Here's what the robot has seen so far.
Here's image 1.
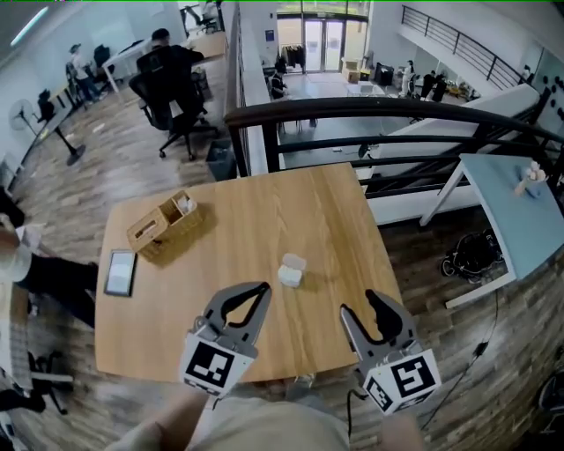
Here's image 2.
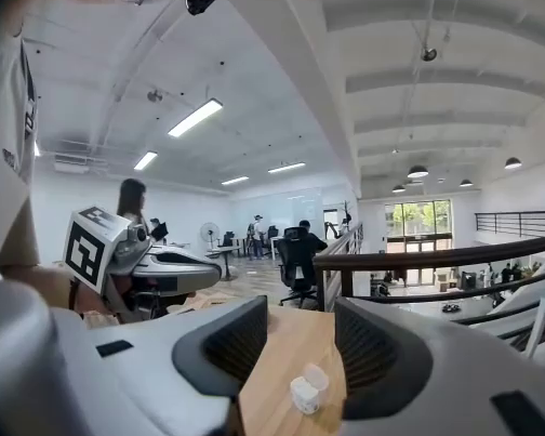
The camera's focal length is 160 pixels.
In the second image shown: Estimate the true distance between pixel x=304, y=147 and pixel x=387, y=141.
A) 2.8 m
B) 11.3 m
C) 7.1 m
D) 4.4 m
A
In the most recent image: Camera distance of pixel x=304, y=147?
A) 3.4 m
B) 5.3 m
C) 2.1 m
B
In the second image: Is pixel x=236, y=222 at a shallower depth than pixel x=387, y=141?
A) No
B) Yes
A
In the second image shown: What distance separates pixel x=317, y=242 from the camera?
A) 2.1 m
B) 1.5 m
A
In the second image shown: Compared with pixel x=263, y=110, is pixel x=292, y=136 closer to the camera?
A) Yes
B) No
B
